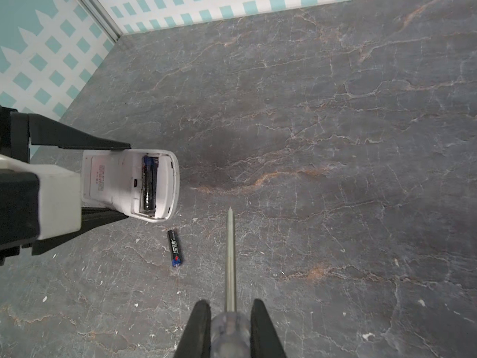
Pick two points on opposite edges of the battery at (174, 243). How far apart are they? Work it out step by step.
Physical size ≈ 4.1 cm
Edge pixels: (172, 229), (177, 265)
Apparent size = √((177 - 172)² + (265 - 229)²) = 36 px
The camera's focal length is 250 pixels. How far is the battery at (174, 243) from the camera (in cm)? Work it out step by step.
Depth = focal length · physical size / apparent size = 250 · 4.1 / 36 = 28.5 cm
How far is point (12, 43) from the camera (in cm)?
58.6
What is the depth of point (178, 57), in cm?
51.0
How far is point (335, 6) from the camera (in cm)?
37.9
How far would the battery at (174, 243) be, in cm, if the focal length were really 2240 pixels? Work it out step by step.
Depth = focal length · physical size / apparent size = 2240 · 4.1 / 36 = 255.1 cm
